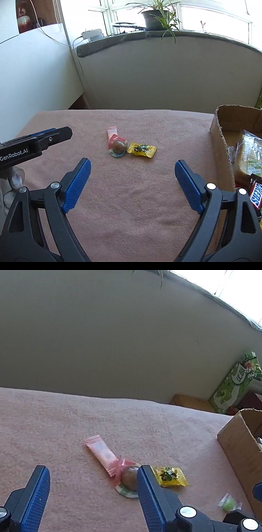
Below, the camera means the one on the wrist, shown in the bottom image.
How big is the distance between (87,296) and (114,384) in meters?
0.33

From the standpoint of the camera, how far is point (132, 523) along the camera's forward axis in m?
0.18

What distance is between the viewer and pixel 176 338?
2.382 ft

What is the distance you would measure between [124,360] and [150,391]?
199mm

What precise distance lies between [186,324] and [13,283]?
542mm

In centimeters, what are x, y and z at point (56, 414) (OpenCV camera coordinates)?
(-8.3, 1.5, 23.7)

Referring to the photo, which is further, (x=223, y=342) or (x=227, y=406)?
(x=227, y=406)

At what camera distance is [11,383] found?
626mm

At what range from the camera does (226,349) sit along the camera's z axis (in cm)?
83.0

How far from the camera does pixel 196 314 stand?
681 mm

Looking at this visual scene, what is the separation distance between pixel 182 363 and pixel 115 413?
0.60 metres

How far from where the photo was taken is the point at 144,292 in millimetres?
577

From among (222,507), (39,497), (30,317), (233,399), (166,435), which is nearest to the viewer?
(39,497)

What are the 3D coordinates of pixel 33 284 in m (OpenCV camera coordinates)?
(-0.233, -0.302, 0.459)

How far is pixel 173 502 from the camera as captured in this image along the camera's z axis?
87 mm

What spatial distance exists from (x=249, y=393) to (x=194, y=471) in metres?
0.76

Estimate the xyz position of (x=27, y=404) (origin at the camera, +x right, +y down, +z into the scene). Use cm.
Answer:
(-11.6, 0.3, 22.8)

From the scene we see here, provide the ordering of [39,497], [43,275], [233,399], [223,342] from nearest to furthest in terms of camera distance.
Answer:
[39,497], [43,275], [223,342], [233,399]

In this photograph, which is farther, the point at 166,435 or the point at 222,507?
the point at 166,435

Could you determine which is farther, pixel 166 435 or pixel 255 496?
pixel 166 435

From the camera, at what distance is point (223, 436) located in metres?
0.33

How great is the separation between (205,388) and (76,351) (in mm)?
603

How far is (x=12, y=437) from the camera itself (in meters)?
0.19
